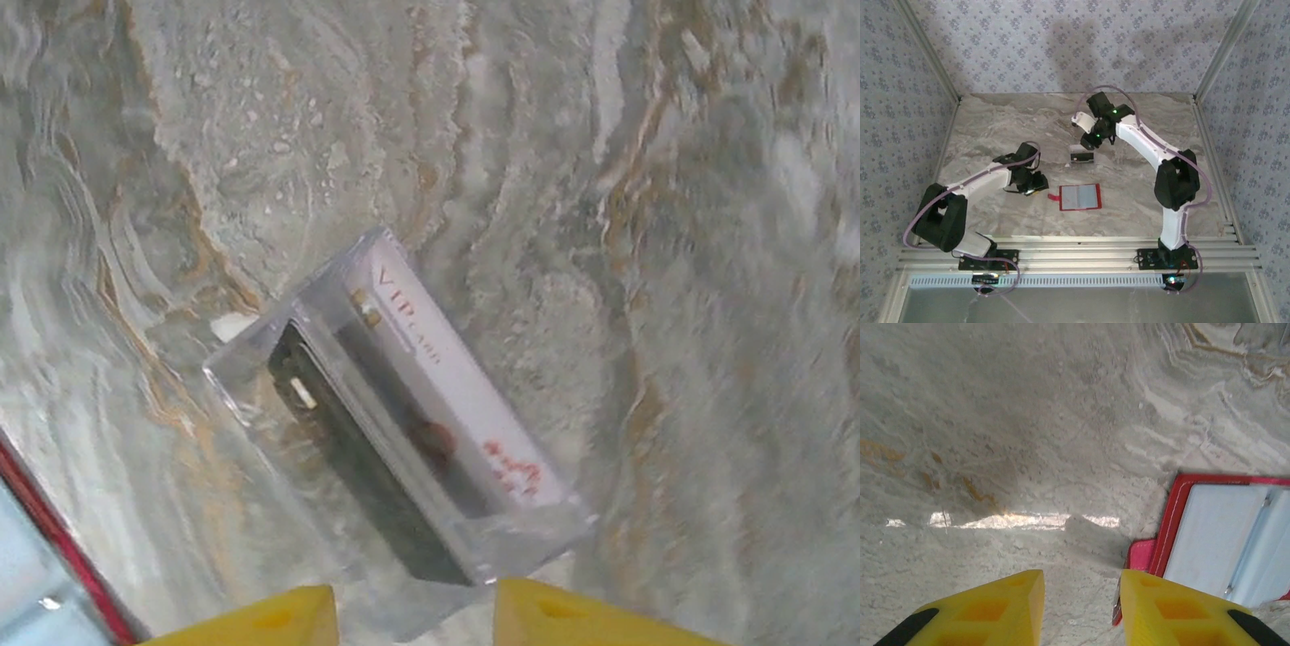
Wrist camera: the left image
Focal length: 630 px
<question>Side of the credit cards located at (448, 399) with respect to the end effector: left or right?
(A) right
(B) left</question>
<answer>A</answer>
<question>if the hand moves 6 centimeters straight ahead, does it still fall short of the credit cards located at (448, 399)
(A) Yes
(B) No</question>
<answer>A</answer>
